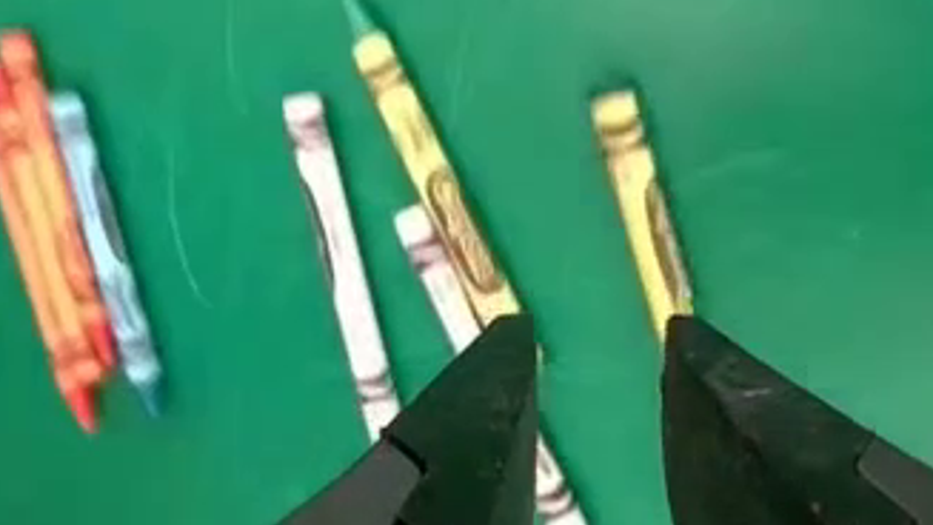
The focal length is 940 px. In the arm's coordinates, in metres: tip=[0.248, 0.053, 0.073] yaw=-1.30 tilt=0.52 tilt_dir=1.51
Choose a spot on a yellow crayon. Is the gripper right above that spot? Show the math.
Yellow crayon: pixel (640, 218)
Spot straight below the gripper: (776, 244)
Offset right in the image ≈ -0.025 m
Offset up in the image ≈ 0.004 m
Image right, in the arm's axes = (cos(yaw), sin(yaw)) = (cos(-1.30), sin(-1.30)) = (0.267, -0.964)
Image up, in the arm's axes = (-sin(yaw), cos(yaw)) = (0.964, 0.267)
Move = offset right * image right + offset up * image up = -0.025 * (0.267, -0.964) + 0.004 * (0.964, 0.267) = (-0.003, 0.025) m
Target = tip + move = (0.248, 0.053) + (-0.003, 0.025) = (0.245, 0.078) m
Length of the move = sqrt((-0.003)^2 + 0.025^2) = 0.025 m
Lined up (within 0.02 m)? 0.025 >= 0.02, so no
